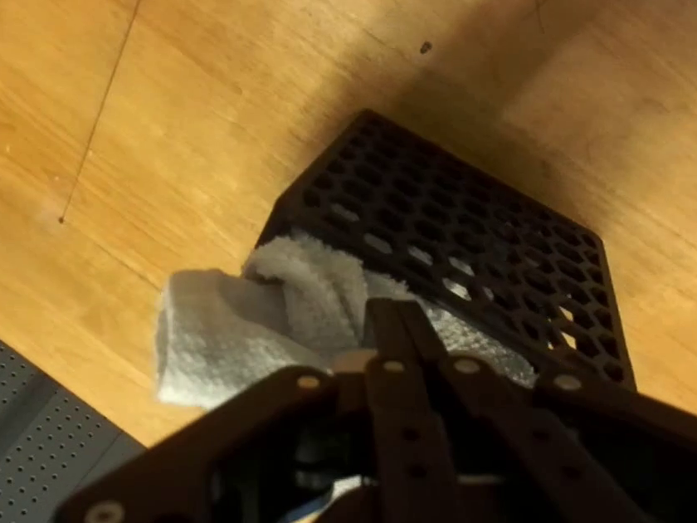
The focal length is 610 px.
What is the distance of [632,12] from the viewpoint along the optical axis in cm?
27.1

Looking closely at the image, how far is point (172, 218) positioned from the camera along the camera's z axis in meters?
0.380

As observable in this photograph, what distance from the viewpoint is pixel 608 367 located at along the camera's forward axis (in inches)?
8.55

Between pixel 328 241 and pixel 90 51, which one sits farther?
pixel 90 51

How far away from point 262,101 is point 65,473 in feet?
3.074

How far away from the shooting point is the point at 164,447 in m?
0.099

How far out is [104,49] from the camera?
0.337 meters

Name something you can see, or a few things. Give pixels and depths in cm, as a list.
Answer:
- cloth [309, 287]: 18.4 cm

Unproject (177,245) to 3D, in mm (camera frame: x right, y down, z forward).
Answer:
(-111, -11, 388)

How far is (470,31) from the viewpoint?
28.9cm

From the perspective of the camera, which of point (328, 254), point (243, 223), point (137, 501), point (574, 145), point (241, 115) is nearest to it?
point (137, 501)

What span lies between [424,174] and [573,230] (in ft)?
0.276

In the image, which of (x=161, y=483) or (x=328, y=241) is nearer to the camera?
(x=161, y=483)

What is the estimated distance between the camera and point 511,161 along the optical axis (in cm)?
31.2

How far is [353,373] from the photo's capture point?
0.130 metres

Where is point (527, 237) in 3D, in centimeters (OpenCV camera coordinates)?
(7.8, -1.0, 27.9)

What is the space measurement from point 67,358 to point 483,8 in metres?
0.390

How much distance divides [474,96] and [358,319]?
0.546ft
